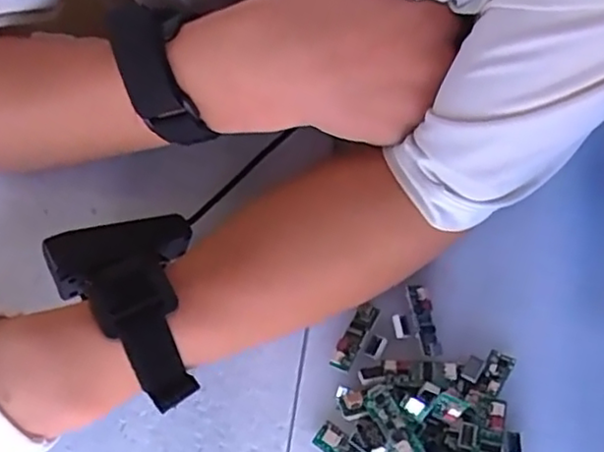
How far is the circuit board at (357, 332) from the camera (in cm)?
34.6
